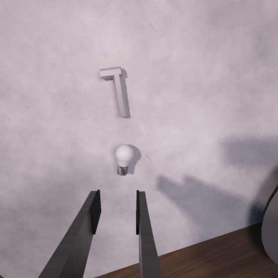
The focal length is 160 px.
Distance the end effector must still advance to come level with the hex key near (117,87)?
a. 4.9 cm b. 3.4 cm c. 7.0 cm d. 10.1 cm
c

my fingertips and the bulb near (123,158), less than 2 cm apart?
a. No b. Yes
a

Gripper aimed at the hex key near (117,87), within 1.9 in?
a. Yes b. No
b

